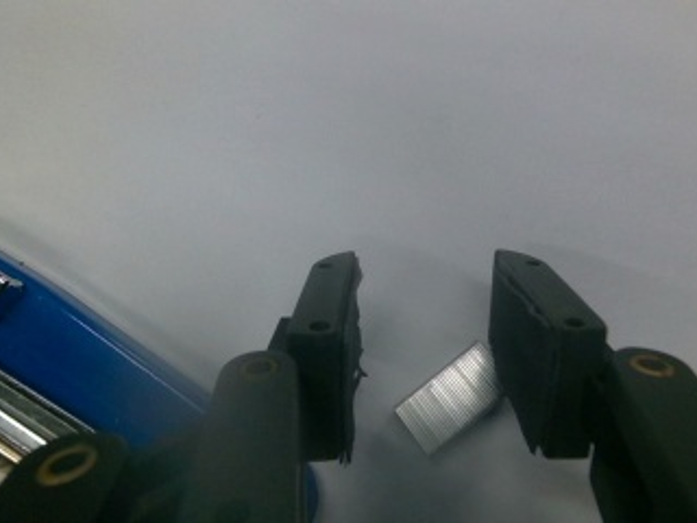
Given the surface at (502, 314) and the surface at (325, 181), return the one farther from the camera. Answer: The surface at (325, 181).
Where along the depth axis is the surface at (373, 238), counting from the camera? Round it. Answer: 0.12 m.
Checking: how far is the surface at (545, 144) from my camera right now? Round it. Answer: 0.13 m.
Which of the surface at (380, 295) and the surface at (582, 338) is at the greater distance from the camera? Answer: The surface at (380, 295).
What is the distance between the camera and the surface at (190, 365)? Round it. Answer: 0.12 m.
